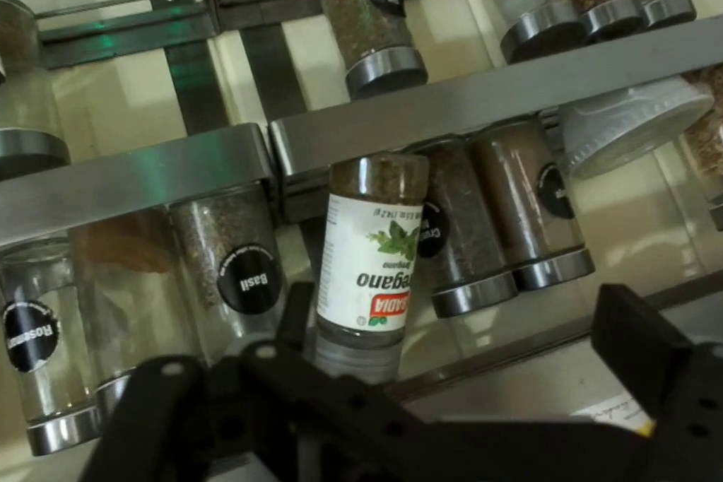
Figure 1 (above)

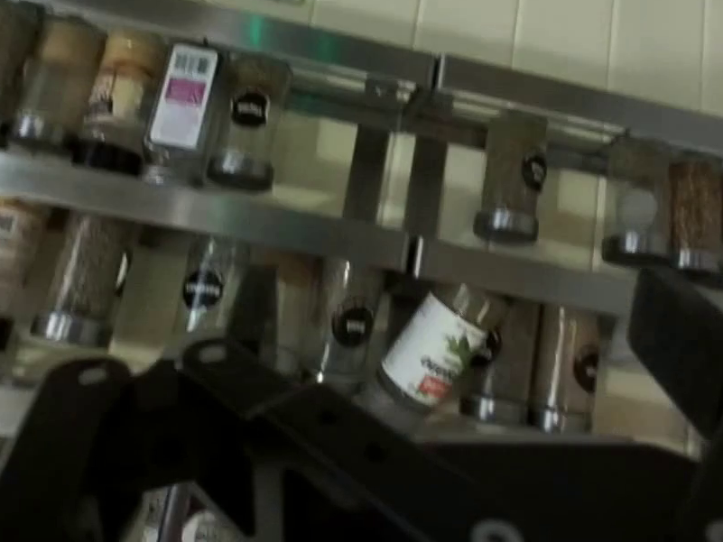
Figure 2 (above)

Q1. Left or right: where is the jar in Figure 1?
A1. Left

